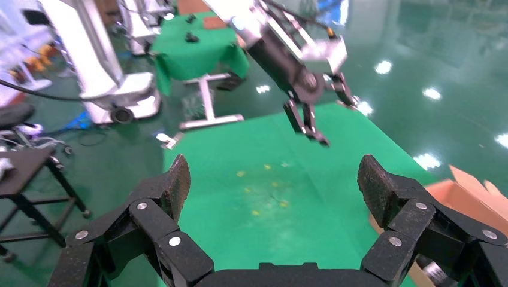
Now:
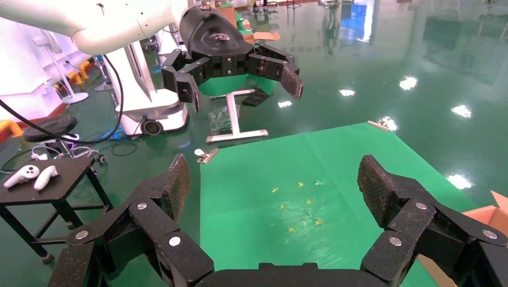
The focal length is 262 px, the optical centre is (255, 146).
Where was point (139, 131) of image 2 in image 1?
[109, 120]
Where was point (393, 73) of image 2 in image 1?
[368, 56]
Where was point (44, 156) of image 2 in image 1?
[2, 148]
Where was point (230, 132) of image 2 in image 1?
[204, 118]
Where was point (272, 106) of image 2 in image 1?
[248, 90]
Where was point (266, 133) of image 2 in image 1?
[241, 118]
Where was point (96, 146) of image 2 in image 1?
[60, 136]
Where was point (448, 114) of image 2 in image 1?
[420, 96]
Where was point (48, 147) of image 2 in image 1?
[6, 139]
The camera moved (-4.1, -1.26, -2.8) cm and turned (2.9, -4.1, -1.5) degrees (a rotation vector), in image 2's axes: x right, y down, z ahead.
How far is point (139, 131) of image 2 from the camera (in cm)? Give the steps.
In image 1: (109, 120)
Lens distortion: small
Corrected for the turn = (109, 120) rotated by (-2.9, 4.1, 1.5) degrees = (134, 131)
Disparity in x = 134 - 139 = -5 px, too small to triangulate
Estimated depth ≈ 232.3 cm
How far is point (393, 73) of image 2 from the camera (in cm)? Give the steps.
In image 1: (368, 56)
Lens distortion: small
Corrected for the turn = (368, 56) rotated by (-2.9, 4.1, 1.5) degrees = (391, 71)
Disparity in x = 391 - 393 = -2 px, too small to triangulate
Estimated depth ≈ 245.1 cm
